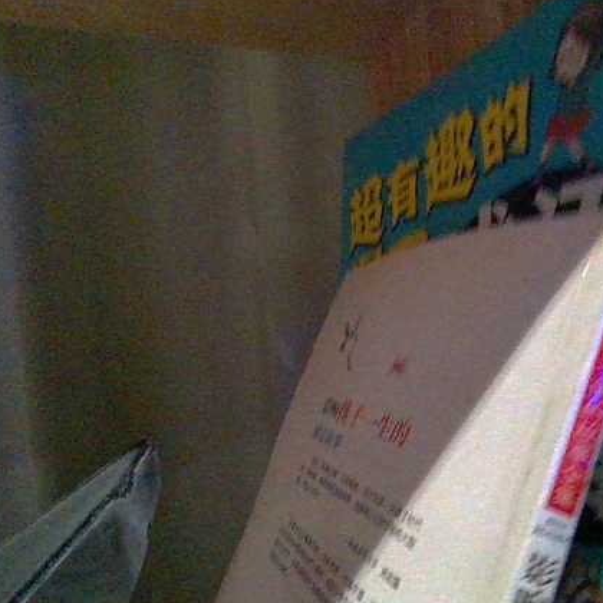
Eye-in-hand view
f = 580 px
the leaning white paperback at (451, 484) left-right relation to gripper ... Right.
TCP approach offset of the teal book at (508, 138) ... 9.0 centimetres.
alignment offset from the gripper's centerline to the teal book at (508, 138) ... Right by 4.0 centimetres and up by 4.0 centimetres.
